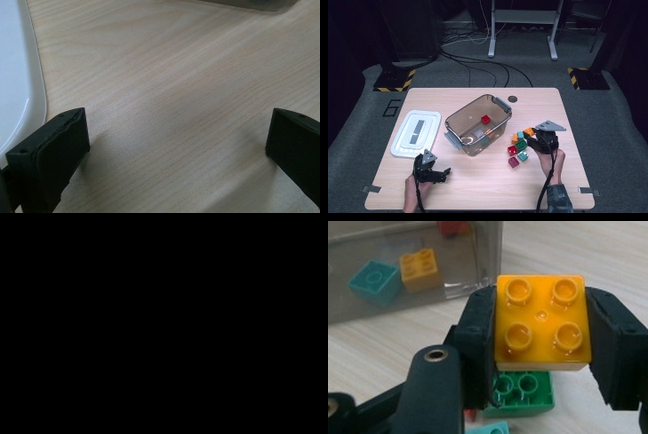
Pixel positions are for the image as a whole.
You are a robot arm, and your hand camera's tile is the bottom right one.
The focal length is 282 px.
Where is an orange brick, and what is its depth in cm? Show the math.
Pixel: (542, 322)
Opposite edges: (542, 275), (542, 370)
Size in the image = 370 − 275 = 95 px
Actual size ≈ 3.4 cm
Distance = focal length × actual size ÷ size in the image = 282 × 3.4 ÷ 95 = 10.1 cm
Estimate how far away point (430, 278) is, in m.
0.23
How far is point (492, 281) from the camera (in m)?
0.26
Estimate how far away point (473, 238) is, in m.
0.20
